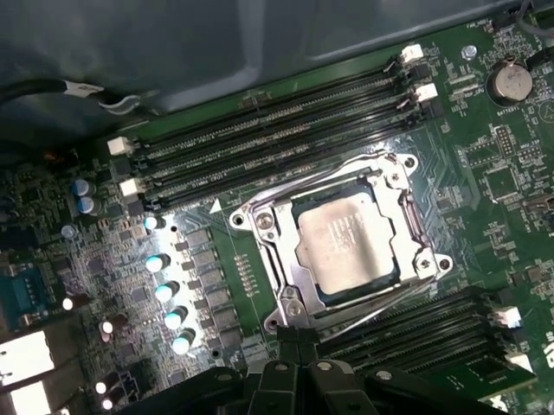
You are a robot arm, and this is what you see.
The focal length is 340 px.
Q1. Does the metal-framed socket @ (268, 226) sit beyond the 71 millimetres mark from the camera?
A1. Yes.

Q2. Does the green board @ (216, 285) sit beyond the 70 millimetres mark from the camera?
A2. Yes.

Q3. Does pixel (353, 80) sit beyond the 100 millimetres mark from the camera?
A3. Yes.

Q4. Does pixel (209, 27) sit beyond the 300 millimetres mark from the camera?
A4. No.

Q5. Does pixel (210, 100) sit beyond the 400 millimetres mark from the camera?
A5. No.

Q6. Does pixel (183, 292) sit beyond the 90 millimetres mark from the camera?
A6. Yes.

